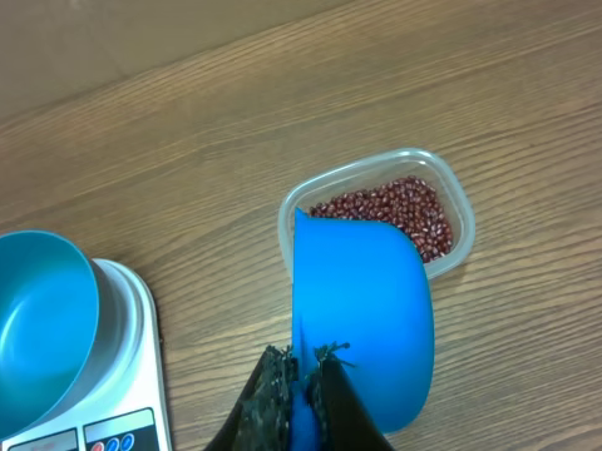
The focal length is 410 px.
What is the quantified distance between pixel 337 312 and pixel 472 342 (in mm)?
314

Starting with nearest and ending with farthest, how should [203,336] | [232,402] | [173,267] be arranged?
1. [232,402]
2. [203,336]
3. [173,267]

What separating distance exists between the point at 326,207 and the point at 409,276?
0.923ft

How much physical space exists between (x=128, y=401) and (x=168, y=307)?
93 millimetres

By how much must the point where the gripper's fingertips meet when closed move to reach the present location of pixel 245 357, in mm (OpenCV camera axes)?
(-55, 92, 296)

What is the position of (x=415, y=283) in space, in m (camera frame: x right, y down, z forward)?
(0.030, 0.015, 0.105)

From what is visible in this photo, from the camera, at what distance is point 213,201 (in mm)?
460

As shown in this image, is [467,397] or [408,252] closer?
[408,252]

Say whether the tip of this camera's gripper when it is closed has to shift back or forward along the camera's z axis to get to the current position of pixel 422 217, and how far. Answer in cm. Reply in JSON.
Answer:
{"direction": "forward", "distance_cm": 26.9}

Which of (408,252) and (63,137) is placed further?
(63,137)

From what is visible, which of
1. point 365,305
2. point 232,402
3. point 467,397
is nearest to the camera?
point 365,305

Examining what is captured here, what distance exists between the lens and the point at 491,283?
14.79 inches

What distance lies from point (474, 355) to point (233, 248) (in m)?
0.255

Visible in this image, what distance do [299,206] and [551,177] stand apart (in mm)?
258

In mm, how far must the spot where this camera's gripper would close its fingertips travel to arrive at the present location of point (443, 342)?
307

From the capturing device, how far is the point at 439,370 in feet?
1.173

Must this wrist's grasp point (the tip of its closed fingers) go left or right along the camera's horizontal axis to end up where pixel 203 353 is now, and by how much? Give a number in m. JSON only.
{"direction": "left", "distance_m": 0.097}

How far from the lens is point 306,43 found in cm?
52.2

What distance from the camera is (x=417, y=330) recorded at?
9.9 centimetres

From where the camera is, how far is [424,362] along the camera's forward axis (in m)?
0.098

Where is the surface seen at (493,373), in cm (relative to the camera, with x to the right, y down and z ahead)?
(16.8, 12.9, 34.8)

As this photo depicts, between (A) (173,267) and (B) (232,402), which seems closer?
(B) (232,402)

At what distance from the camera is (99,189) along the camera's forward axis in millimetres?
492

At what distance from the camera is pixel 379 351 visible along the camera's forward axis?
0.095 m

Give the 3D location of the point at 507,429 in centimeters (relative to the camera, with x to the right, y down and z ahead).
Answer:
(17.2, 16.9, 33.2)

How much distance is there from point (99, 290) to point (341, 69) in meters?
0.364

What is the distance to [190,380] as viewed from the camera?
39.2 cm
